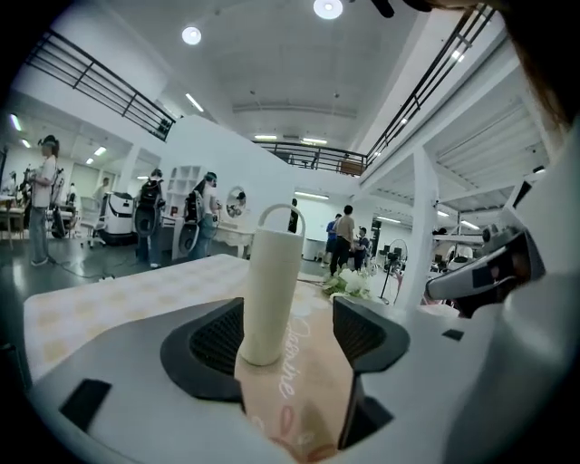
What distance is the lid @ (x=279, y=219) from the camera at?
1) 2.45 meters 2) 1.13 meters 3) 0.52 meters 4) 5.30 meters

1) 2.45 meters

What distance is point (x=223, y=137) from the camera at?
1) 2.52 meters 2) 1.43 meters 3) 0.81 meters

1) 2.52 meters

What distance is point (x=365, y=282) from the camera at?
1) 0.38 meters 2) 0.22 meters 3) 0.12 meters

1) 0.38 meters

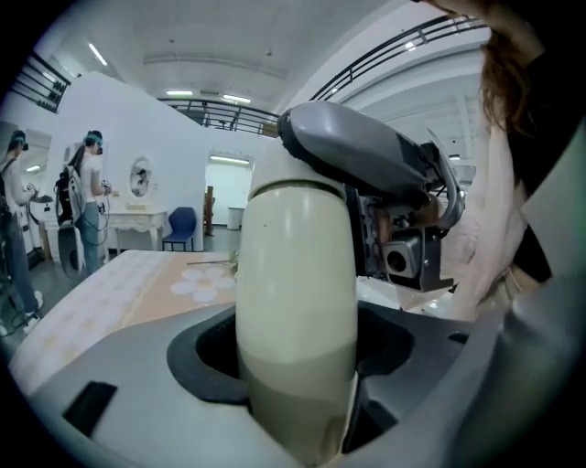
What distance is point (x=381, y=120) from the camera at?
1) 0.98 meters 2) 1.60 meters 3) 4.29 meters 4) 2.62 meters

2) 1.60 meters

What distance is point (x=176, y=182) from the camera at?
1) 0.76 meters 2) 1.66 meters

2) 1.66 meters

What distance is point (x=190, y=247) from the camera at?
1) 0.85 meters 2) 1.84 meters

2) 1.84 meters

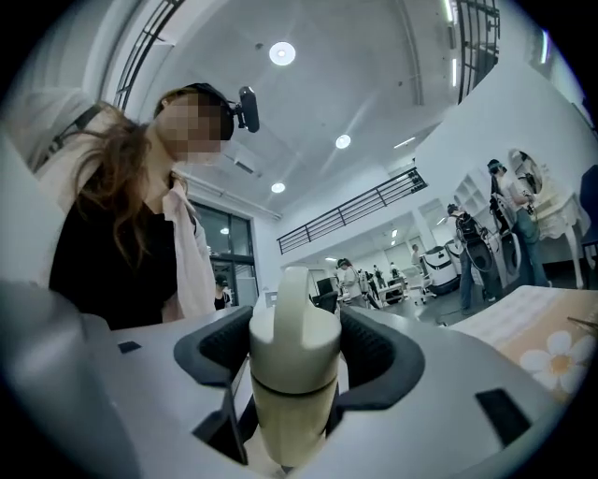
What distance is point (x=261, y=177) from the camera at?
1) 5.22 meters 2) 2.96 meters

1) 5.22 meters

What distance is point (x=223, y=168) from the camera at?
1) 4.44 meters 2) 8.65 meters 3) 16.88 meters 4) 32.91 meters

1) 4.44 meters

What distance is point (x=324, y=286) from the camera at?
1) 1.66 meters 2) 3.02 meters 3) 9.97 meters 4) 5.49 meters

2) 3.02 meters

